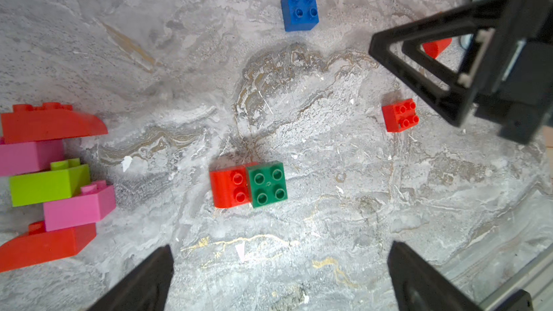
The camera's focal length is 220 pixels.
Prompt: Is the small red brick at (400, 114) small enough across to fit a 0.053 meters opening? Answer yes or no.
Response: Yes

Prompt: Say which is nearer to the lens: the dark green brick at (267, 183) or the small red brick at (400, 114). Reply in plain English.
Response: Should be the dark green brick.

